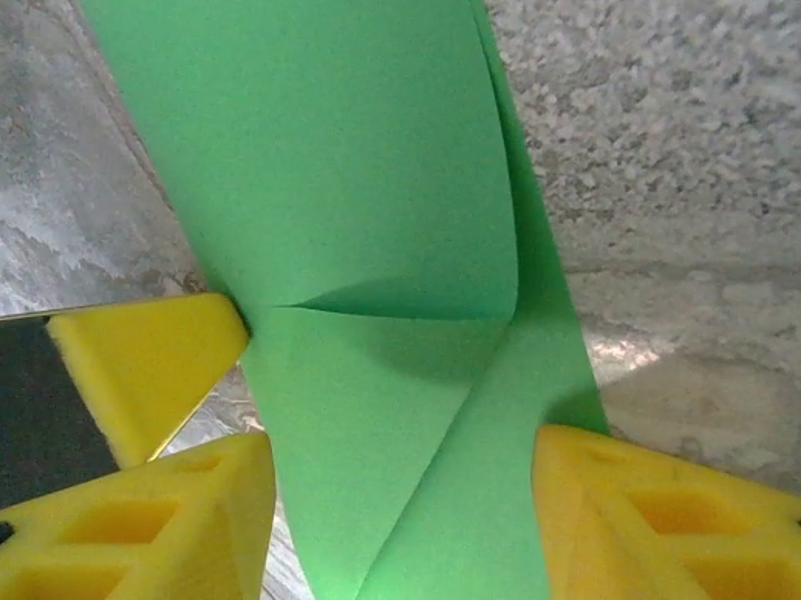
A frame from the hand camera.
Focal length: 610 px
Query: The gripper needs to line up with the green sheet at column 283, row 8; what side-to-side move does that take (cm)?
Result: Left by 1.9 centimeters.
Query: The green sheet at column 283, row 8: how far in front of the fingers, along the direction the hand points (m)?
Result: 0.034 meters.
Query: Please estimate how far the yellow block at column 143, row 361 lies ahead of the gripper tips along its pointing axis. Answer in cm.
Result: 3.1 centimeters.
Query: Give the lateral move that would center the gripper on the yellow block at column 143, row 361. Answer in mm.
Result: Left by 53 millimeters.
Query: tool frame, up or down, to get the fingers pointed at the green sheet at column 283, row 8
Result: Up.
